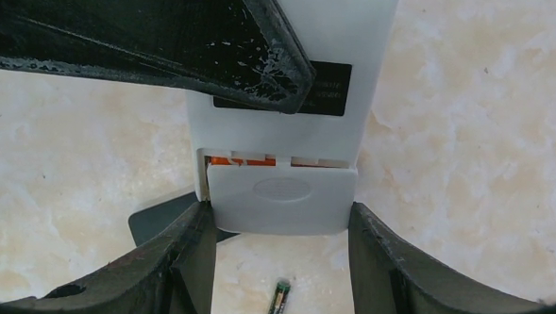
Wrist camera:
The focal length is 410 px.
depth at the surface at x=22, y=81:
279mm
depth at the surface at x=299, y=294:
292mm
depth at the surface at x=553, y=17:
295mm
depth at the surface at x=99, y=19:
87mm
